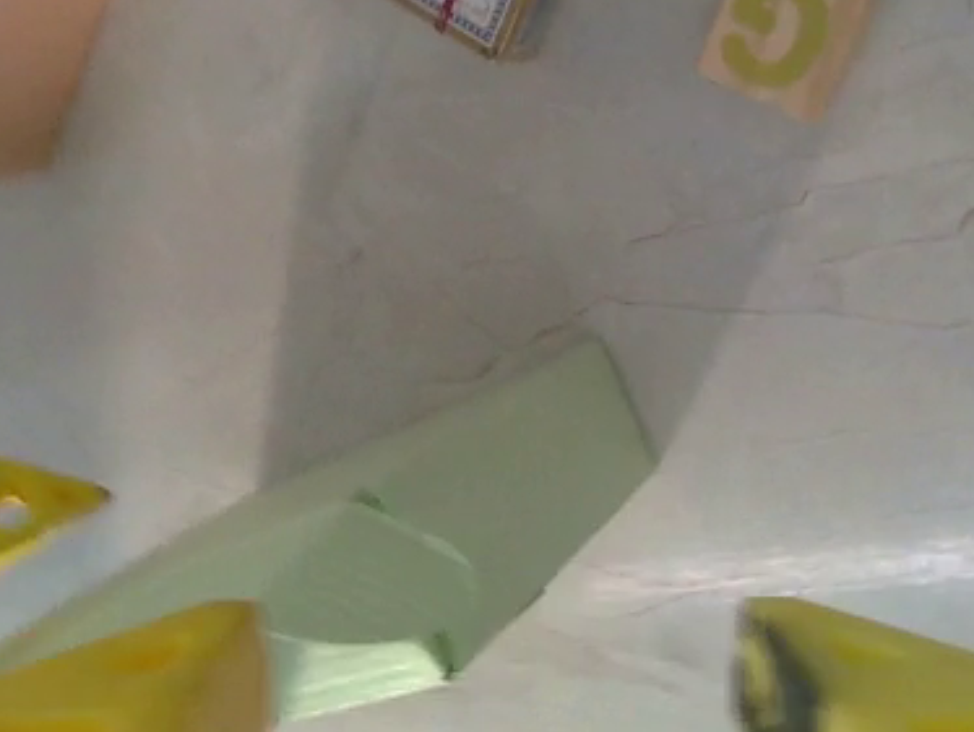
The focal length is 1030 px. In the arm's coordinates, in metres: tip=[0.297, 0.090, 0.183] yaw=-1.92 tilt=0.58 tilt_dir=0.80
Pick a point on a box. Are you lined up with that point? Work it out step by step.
Box: at (441, 522)
Where the gripper would land: (877, 262)
Offset right in the picture ≈ -0.064 m
Offset up in the picture ≈ -0.043 m
Picture right, in the arm's axes = (cos(yaw), sin(yaw)) = (cos(-1.92), sin(-1.92)) = (-0.342, -0.940)
Picture up, in the arm's axes = (-sin(yaw), cos(yaw)) = (0.940, -0.342)
Move = offset right × picture right + offset up × picture up = -0.064 × (-0.342, -0.940) + (-0.043) × (0.940, -0.342) = (-0.019, 0.075) m
Target = tip + move = (0.297, 0.090) + (-0.019, 0.075) = (0.278, 0.165) m
Length of the move = √((-0.019)² + 0.075²) = 0.077 m
Lined up (within 0.02 m)? 0.077 ≥ 0.02, so no
